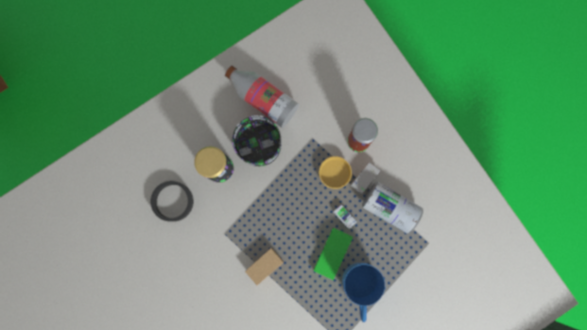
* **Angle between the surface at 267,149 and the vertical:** 90 degrees
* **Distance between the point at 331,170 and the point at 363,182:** 81 mm
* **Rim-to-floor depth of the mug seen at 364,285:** 89 mm
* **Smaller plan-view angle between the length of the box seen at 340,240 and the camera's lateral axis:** 65 degrees
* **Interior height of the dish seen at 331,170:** 23 mm
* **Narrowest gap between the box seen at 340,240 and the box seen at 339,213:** 12 mm
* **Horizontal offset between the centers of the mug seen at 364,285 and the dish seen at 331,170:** 248 mm
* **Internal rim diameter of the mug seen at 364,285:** 84 mm
